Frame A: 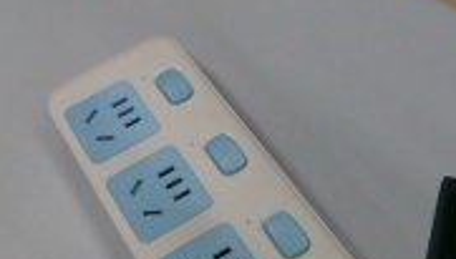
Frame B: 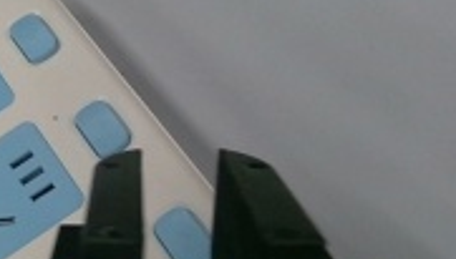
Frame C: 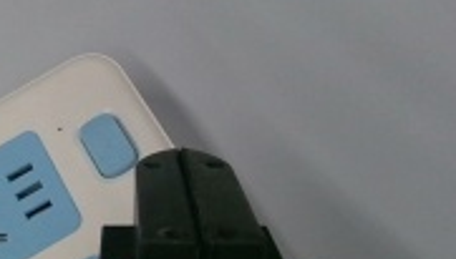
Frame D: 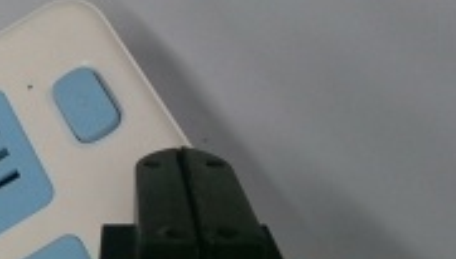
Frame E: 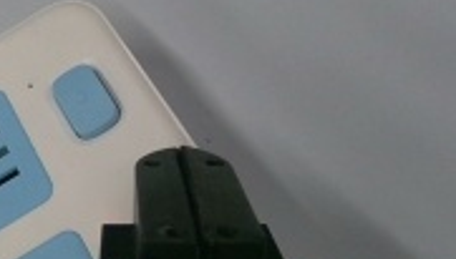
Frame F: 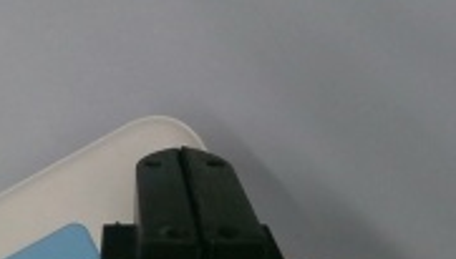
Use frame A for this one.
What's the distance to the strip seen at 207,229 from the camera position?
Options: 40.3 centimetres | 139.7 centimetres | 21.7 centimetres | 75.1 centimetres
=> 21.7 centimetres
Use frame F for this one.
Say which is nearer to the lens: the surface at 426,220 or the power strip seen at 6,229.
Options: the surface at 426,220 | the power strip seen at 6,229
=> the power strip seen at 6,229
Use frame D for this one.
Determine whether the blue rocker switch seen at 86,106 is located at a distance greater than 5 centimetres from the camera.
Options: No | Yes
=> Yes
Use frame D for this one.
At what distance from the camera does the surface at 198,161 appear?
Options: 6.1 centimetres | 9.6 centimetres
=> 9.6 centimetres
